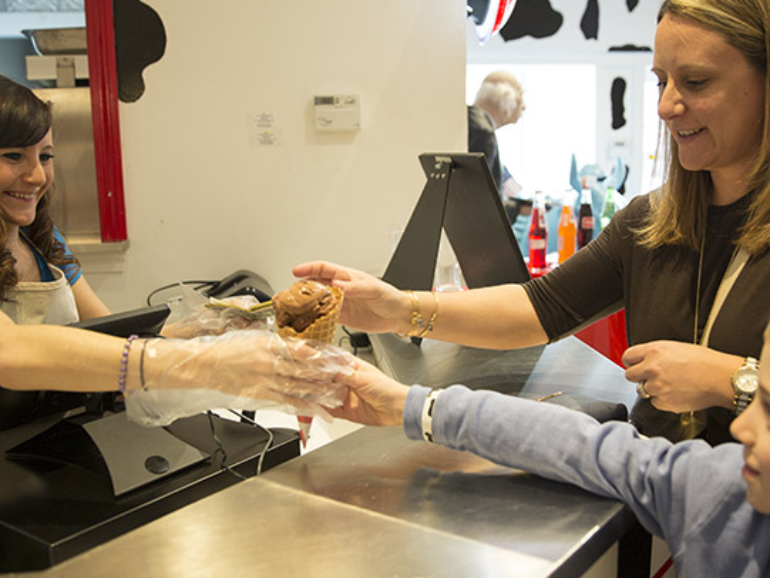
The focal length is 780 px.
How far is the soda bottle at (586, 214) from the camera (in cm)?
416.0
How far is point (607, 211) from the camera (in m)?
4.320
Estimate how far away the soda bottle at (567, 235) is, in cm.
403.5
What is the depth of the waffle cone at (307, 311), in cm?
139.2
